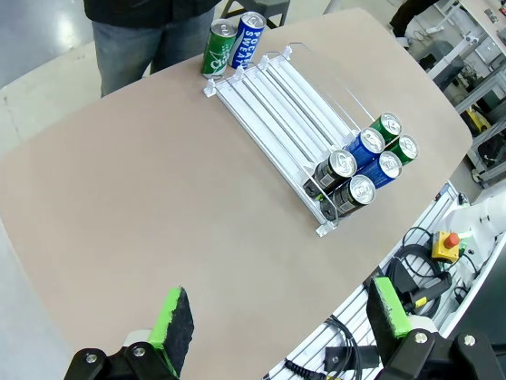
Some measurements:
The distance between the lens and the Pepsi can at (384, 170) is 54.1 cm.
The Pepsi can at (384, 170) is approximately 4.5 cm in width.
